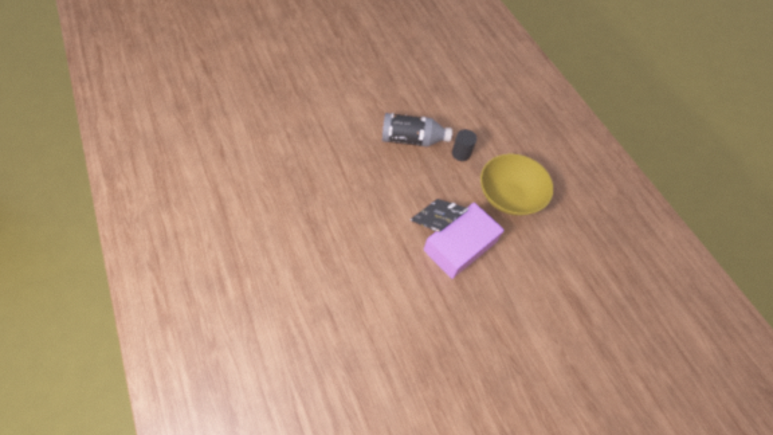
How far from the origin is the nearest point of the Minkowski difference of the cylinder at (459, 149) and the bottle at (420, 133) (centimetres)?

1

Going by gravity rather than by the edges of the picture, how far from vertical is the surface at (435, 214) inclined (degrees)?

53

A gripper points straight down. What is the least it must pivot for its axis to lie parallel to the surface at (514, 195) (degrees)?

90

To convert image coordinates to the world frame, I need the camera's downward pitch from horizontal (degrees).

60

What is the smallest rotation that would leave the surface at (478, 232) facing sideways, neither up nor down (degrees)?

90

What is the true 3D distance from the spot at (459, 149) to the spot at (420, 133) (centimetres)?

9

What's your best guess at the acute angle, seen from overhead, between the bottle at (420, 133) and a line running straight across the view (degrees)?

6

